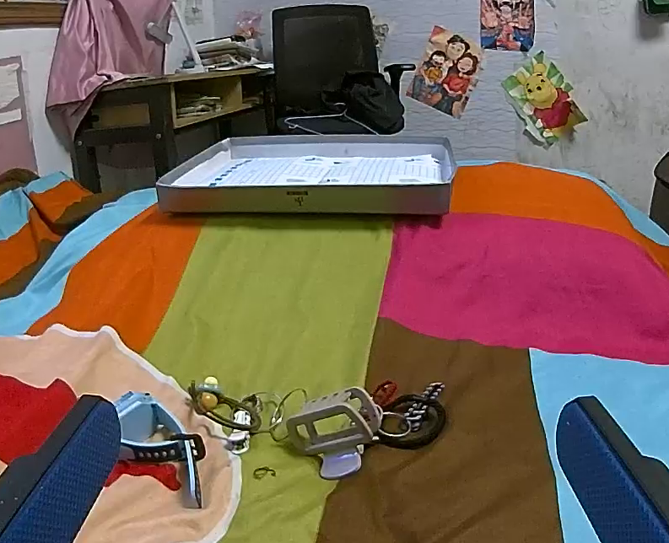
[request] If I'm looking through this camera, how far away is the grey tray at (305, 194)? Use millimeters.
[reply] I'd say 545 millimeters.
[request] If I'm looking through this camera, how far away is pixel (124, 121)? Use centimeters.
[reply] Close to 135.4 centimeters.
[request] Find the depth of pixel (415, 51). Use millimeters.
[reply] That's 2188 millimeters.
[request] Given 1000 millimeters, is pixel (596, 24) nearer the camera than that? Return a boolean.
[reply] False
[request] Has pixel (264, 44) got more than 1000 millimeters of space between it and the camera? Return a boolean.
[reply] True
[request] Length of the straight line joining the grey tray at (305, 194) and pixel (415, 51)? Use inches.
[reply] They're about 75.7 inches apart.
